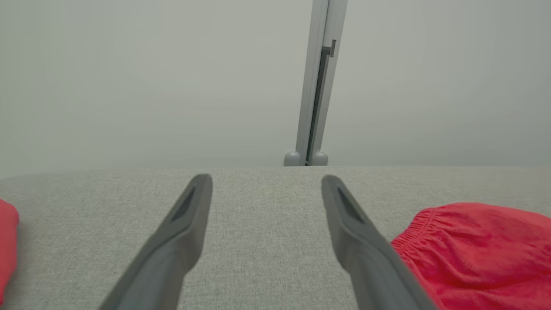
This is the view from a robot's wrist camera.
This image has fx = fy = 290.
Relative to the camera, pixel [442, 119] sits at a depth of 70.6 cm.
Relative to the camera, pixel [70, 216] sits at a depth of 28.1 cm.
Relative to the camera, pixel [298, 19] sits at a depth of 57.1 cm.
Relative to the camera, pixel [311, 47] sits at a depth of 60.2 cm.
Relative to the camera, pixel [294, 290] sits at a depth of 21.2 cm.
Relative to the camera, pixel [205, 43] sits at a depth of 57.2 cm.
